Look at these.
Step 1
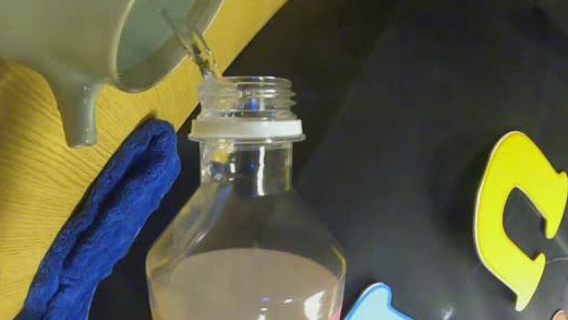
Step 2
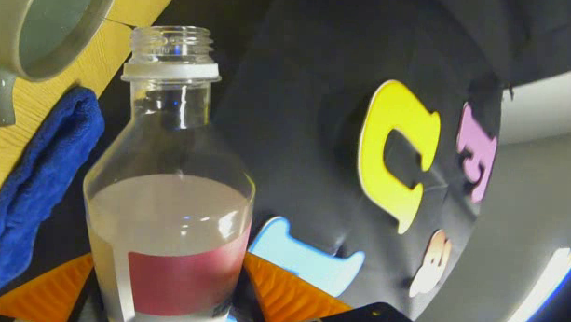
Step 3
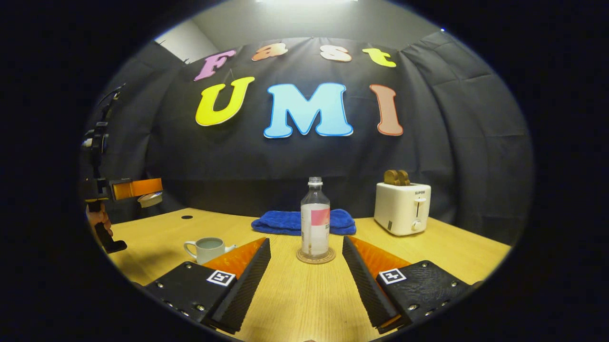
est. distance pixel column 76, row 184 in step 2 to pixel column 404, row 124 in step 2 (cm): 67.2
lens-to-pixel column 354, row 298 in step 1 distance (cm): 43.5
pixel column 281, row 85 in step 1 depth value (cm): 9.3
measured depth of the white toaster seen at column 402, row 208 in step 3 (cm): 32.8
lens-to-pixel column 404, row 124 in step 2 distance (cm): 65.8
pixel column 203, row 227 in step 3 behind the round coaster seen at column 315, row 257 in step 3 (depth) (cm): 14.1
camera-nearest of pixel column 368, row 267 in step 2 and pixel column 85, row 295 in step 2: pixel column 85, row 295 in step 2
